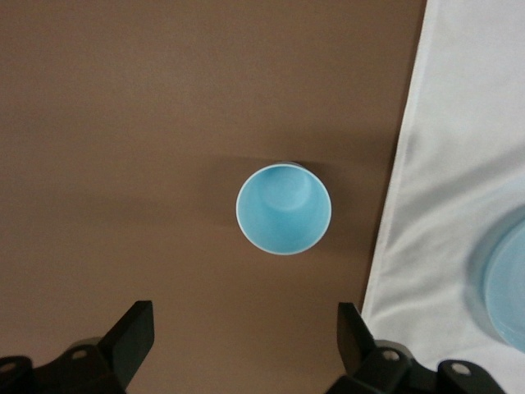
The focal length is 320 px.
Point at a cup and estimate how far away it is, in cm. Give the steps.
Pixel: (283, 207)
Opposite edges: (250, 176), (316, 242)
Span in pixels = √((316 − 250)² + (242 − 176)²) = 93 px
True span ≈ 9.1 cm
Depth = focal length × true span / span in pixels = 320 × 9.1 / 93 = 31.3 cm
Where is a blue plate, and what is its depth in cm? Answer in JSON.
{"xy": [504, 283], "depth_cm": 33.9}
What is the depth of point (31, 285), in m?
0.390
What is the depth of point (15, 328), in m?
0.409
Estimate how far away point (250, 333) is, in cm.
38.5
